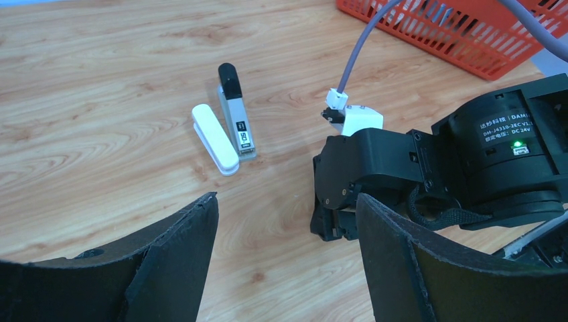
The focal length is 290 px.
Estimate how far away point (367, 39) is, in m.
0.613
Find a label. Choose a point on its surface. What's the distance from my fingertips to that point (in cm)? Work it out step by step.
Where the fingertips would meet: pixel (286, 197), depth ≈ 14.9 cm
Label: pixel (508, 127), depth ≈ 17.6 cm
Ahead = object depth - fingertip depth = 17.6 - 14.9 = 2.7 cm
Right of the fingertips ≈ 13.6 cm
Down from the fingertips ≈ -4.0 cm
Total distance = √(ahead² + right² + down²) = √(2.7² + 13.6² + (-4.0)²) = 14.4 cm
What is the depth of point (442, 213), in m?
0.216
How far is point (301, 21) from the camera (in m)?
0.606
